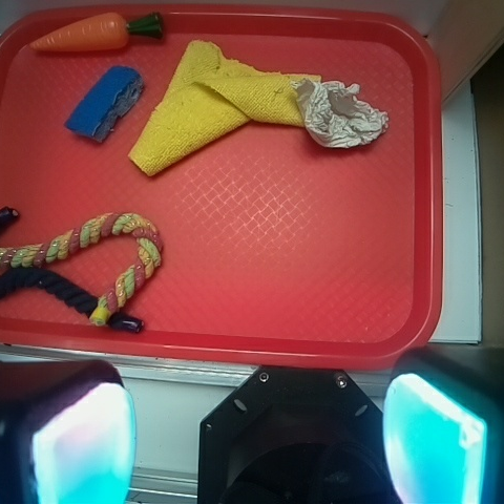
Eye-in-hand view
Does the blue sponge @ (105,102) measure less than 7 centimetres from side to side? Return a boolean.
true
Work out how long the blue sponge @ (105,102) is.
7.4 centimetres
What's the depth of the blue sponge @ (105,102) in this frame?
28.7 centimetres
